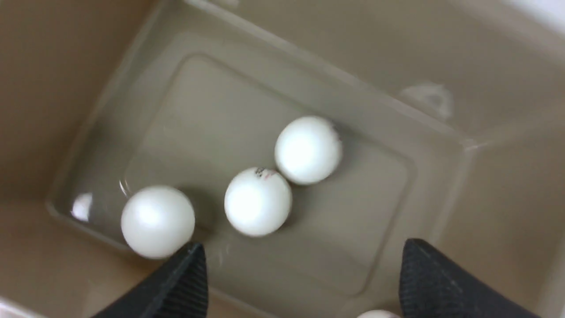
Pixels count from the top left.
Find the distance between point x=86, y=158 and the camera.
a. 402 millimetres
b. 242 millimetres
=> b.
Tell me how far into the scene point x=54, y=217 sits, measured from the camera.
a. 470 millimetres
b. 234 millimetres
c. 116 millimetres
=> b.
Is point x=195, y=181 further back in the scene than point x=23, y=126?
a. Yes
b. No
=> a.
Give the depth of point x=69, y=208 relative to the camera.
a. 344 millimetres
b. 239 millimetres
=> b.
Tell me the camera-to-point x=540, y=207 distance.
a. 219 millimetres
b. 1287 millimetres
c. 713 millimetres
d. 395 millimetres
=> a.
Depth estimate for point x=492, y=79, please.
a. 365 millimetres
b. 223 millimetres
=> b.
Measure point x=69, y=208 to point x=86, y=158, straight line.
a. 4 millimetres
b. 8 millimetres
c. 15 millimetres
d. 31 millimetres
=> d.
